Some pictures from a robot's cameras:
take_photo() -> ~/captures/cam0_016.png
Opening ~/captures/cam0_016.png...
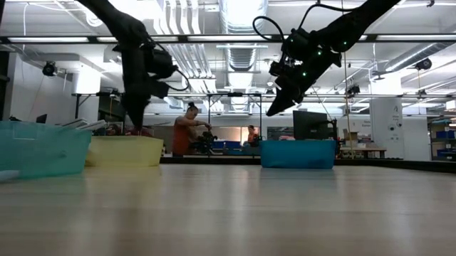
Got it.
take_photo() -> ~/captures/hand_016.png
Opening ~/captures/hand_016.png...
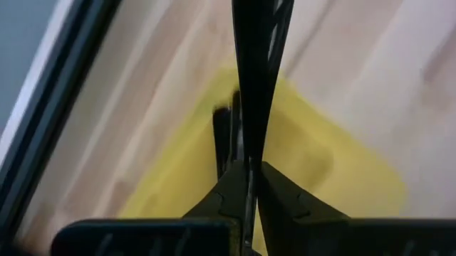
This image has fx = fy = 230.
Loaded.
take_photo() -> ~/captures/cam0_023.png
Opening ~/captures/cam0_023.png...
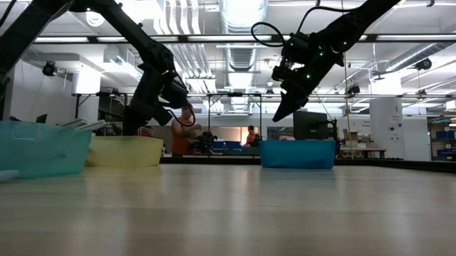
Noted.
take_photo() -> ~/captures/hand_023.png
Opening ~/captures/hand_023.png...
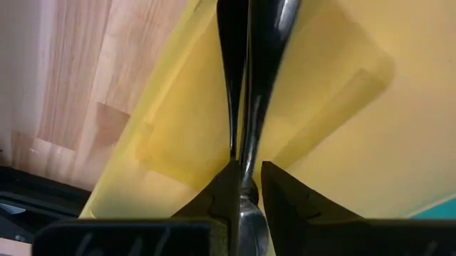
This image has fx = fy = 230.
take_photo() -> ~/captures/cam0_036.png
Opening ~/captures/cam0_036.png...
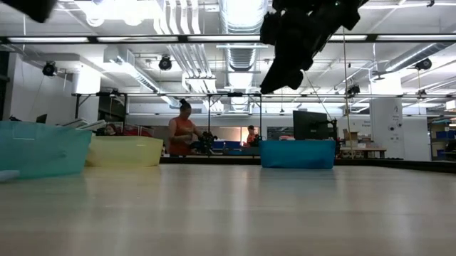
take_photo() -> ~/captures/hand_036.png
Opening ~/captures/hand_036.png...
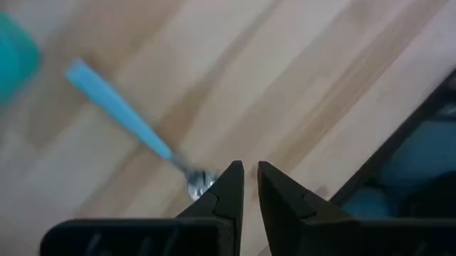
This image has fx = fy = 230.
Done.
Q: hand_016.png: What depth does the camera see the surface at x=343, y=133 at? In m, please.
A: 0.187
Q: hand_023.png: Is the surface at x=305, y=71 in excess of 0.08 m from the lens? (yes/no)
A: yes
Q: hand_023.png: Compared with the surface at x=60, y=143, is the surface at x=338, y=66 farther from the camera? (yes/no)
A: no
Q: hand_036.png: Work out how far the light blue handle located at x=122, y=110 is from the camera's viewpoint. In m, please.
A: 0.166
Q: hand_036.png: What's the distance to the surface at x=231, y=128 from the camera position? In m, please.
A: 0.203
